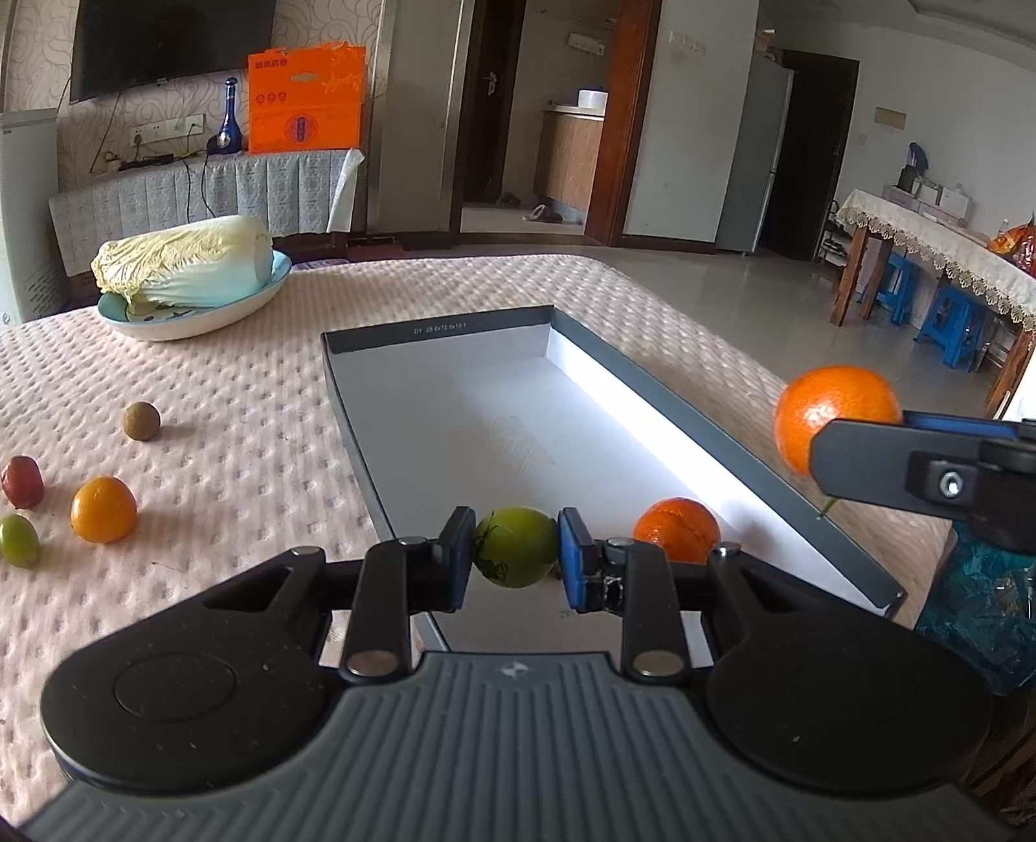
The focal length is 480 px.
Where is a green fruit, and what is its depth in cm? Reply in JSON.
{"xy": [515, 546], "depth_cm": 12.9}
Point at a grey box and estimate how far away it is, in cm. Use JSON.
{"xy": [691, 424], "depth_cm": 25.4}
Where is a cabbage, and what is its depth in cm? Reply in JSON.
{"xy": [188, 269], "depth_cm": 33.6}
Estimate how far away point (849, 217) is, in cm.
187.7
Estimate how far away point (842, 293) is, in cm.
208.9
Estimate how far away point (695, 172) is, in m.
2.564
